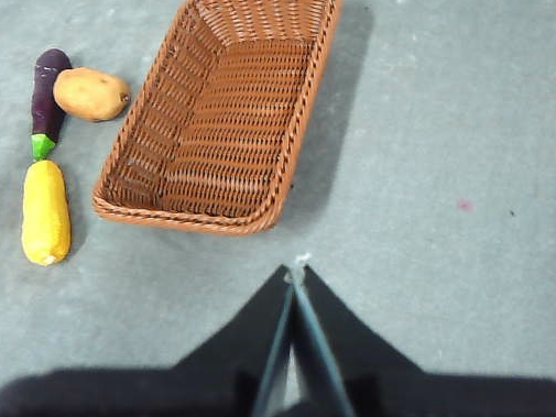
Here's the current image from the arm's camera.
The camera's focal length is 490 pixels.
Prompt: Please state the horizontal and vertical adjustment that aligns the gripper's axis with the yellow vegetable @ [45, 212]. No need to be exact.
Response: Left 0.26 m, then down 0.14 m

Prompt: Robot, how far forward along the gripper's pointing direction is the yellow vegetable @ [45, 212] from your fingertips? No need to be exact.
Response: Around 0.34 m

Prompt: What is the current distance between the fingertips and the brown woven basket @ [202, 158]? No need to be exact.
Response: Around 0.39 m

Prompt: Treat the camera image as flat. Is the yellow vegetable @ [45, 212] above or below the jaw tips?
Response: Above

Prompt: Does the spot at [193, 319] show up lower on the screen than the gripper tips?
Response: Yes

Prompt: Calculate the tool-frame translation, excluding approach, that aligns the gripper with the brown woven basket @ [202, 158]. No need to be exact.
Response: Left 0.10 m, then down 0.09 m

